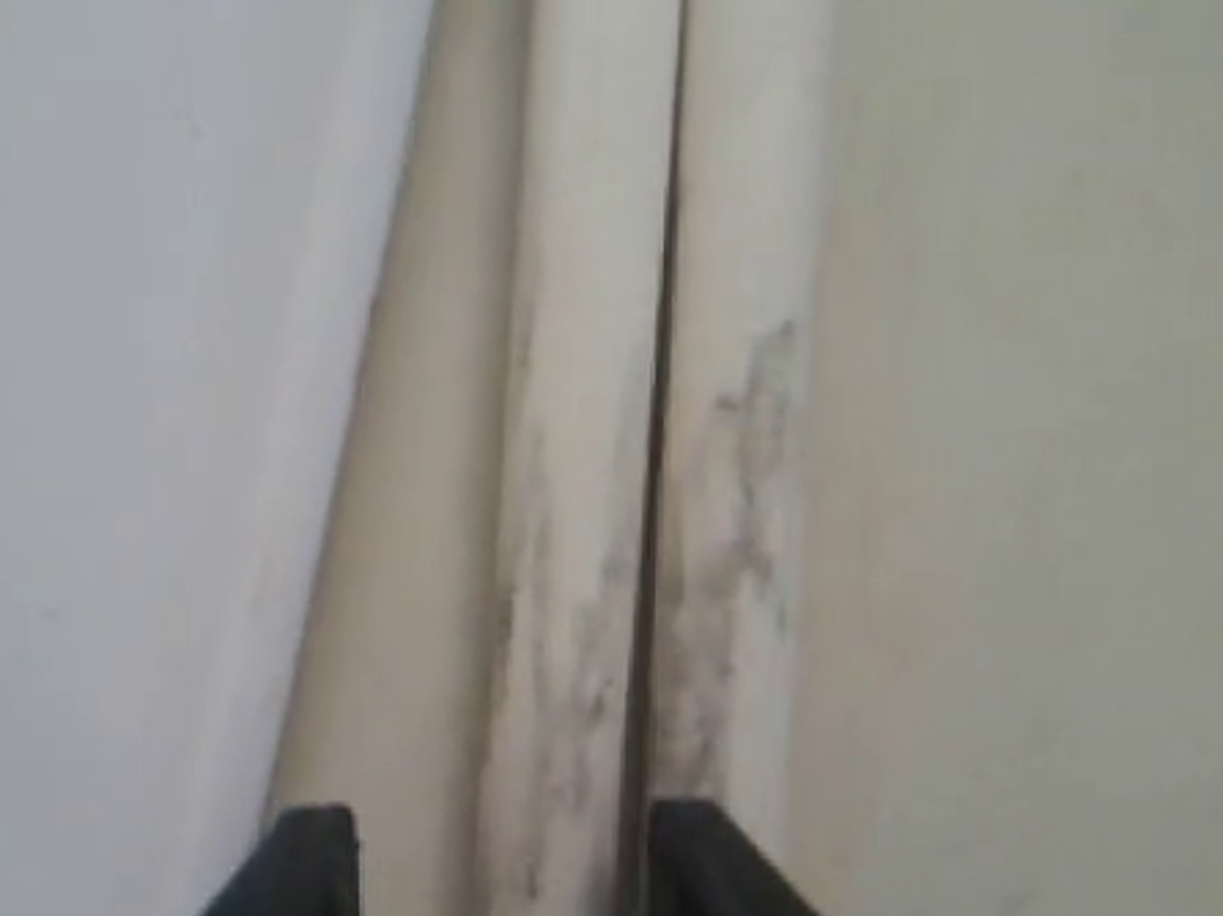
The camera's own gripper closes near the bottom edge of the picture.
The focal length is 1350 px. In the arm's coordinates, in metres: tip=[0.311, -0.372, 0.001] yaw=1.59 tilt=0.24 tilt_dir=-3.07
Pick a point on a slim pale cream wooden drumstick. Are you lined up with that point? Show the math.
Slim pale cream wooden drumstick: at (607, 15)
Spot straight below the gripper: (507, 880)
Gap right in the image ≈ 0.009 m
Gap up in the image ≈ 0.079 m
Image right, in the arm's axes = (cos(yaw), sin(yaw)) = (cos(1.59), sin(1.59)) = (-0.019, 1.000)
Image up, in the arm's axes = (-sin(yaw), cos(yaw)) = (-1.000, -0.019)
Move = gap right × image right + gap up × image up = 0.009 × (-0.019, 1.000) + 0.079 × (-1.000, -0.019) = (-0.079, 0.007) m
Goal = tip + move = (0.311, -0.372) + (-0.079, 0.007) = (0.232, -0.365) m
Distance to move = √((-0.079)² + 0.007²) = 0.079 m
Lined up (within 0.02 m)? 0.079 ≥ 0.02, so no
